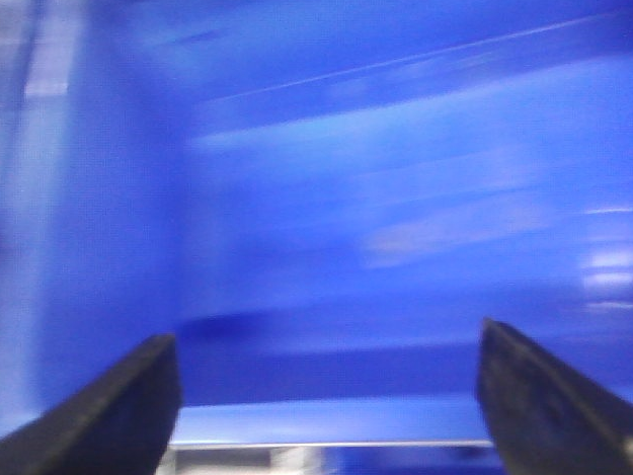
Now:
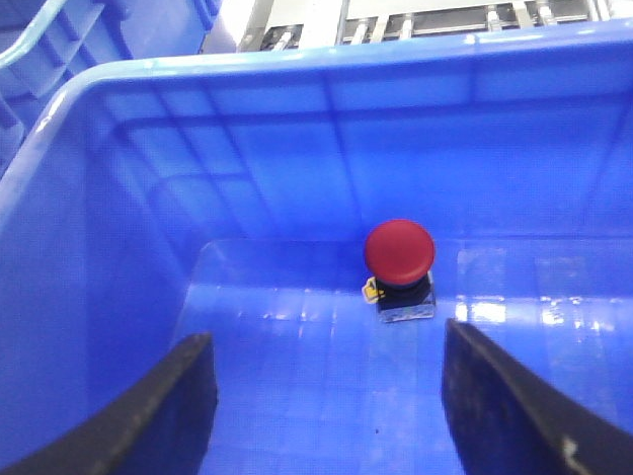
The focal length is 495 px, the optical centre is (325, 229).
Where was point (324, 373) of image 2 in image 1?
[328, 168]
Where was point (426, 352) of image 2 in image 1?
[400, 136]
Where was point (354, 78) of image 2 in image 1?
out of view
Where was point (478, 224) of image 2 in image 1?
[427, 29]
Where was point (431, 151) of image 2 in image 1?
out of view
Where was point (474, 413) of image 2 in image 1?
on the gripper
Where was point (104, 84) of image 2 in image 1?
out of view
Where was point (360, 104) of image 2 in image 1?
out of view
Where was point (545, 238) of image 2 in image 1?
[483, 31]
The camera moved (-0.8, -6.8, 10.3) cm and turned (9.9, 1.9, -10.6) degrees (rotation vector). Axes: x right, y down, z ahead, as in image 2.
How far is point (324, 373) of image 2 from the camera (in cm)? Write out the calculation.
In image 1: (328, 168)
Lens distortion: small
Without the rotation = (328, 168) rotated by (-9.9, -1.9, 10.6) degrees = (315, 253)
Shift in y = 253 - 373 = -120 px
Pixels from centre = 253 - 229 = 24 px
Depth = (focal length * move down - pixels from centre * move ahead) / shift = (495 * (-6.8) - 24 * 10.3) / (-120) = (-3366 - 247.2) / (-120) = -3613.2 / (-120) = 30.1 cm
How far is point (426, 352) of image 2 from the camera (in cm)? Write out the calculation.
In image 1: (400, 136)
Lens distortion: small
Without the rotation = (400, 136) rotated by (-9.9, -1.9, 10.6) degrees = (390, 236)
Shift in y = 236 - 352 = -116 px
Pixels from centre = 236 - 229 = 7 px
Depth = (focal length * move down - pixels from centre * move ahead) / shift = (495 * (-6.8) - 7 * 10.3) / (-116) = (-3366 - 72.1) / (-116) = -3438.1 / (-116) = 29.6 cm
